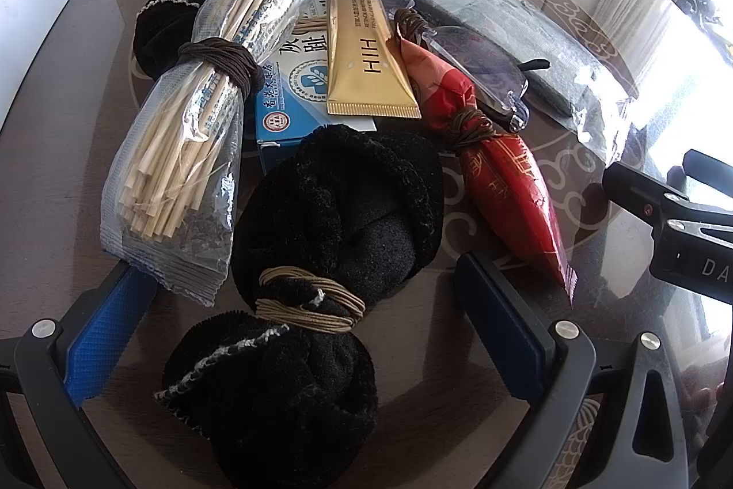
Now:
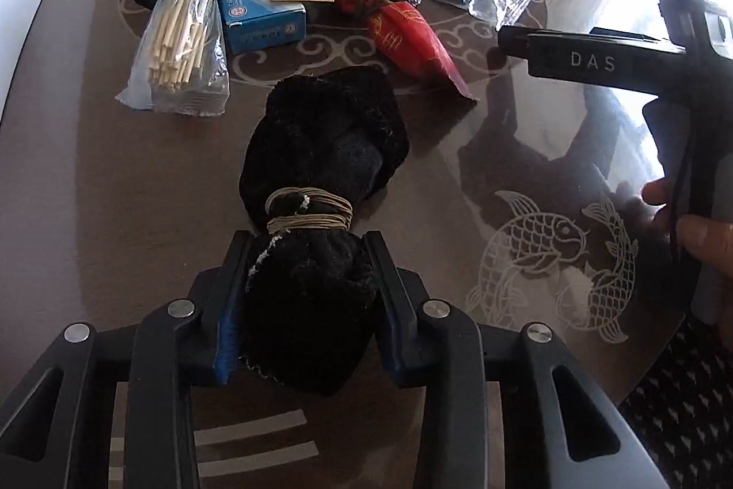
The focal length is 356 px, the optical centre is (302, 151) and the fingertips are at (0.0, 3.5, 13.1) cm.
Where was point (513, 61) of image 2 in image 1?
[614, 210]
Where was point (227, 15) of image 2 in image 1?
[260, 126]
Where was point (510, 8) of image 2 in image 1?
[616, 128]
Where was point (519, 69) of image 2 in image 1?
[618, 222]
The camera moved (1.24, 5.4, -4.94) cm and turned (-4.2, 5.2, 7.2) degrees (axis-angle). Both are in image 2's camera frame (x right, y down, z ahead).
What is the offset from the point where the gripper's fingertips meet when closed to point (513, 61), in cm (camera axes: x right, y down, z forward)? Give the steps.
Same point in image 1: (614, 210)
Lens distortion: too large to triangulate
Depth by eye ≈ 18.5 cm
Right of the camera ≈ 12.9 cm
Down from the camera ≈ -5.5 cm
From the fingertips = (right, down, depth) − fingertips = (12.9, -5.5, 18.5) − (0.0, 3.5, 13.1) = (12.9, -9.0, 5.4) cm
Between the fingers? no
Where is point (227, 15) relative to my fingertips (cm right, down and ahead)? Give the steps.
Same point in image 1: (260, 126)
Lens distortion: too large to triangulate
Depth by eye ≈ 16.4 cm
Right of the camera ≈ -3.7 cm
Down from the camera ≈ -6.7 cm
From the fingertips = (right, down, depth) − fingertips = (-3.7, -6.7, 16.4) − (0.0, 3.5, 13.1) = (-3.7, -10.2, 3.3) cm
Between the fingers? no
